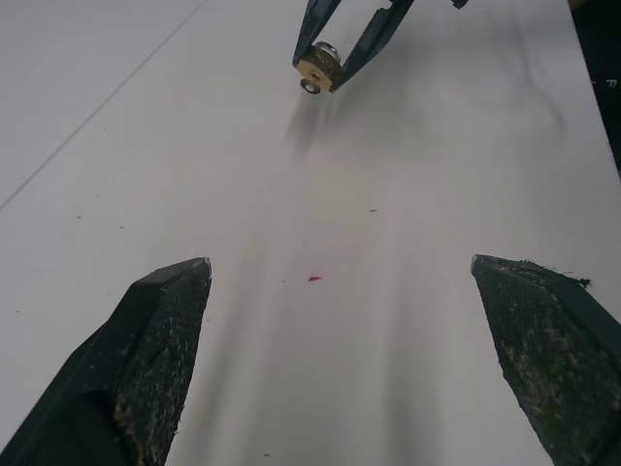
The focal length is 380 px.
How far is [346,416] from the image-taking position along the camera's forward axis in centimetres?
16.0

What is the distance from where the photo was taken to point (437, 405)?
0.525 feet

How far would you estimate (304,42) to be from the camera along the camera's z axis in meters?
0.218

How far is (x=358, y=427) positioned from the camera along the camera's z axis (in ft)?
0.515

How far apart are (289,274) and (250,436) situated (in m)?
0.080

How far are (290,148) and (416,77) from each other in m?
0.124

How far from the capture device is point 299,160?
0.258 meters

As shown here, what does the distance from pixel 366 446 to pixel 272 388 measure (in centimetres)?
4.6

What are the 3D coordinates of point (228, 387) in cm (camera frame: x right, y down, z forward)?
(-3.7, 6.8, 16.9)

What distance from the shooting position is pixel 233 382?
17.0 cm

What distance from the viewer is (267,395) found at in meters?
0.166

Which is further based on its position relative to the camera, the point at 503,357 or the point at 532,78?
the point at 532,78

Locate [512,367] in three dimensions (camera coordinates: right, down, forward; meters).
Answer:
(0.044, 0.029, 0.083)

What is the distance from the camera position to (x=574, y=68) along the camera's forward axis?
0.979ft

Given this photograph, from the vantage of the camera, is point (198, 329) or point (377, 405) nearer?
point (198, 329)

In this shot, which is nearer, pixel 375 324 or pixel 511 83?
pixel 375 324

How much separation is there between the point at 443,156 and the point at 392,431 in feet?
0.561

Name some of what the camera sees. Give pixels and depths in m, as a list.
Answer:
- padlock (318, 69): 0.218 m
